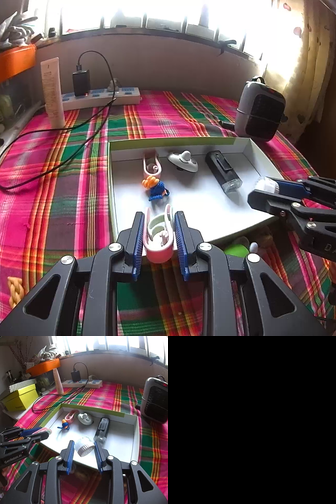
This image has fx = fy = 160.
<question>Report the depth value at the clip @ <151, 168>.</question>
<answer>Somewhere near 7.7 inches.</answer>
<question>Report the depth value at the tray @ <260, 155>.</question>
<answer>Somewhere near 9.5 inches.</answer>
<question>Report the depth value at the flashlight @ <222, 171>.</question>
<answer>Somewhere near 8.2 inches.</answer>
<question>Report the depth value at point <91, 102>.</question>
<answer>Somewhere near 13.1 inches.</answer>
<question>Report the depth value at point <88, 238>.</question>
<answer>Somewhere near 5.3 inches.</answer>
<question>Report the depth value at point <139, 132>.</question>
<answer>Somewhere near 10.9 inches.</answer>
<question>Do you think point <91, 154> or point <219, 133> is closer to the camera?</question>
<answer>Should be point <91, 154>.</answer>
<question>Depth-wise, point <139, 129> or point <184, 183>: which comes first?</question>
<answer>Point <184, 183> is nearer.</answer>
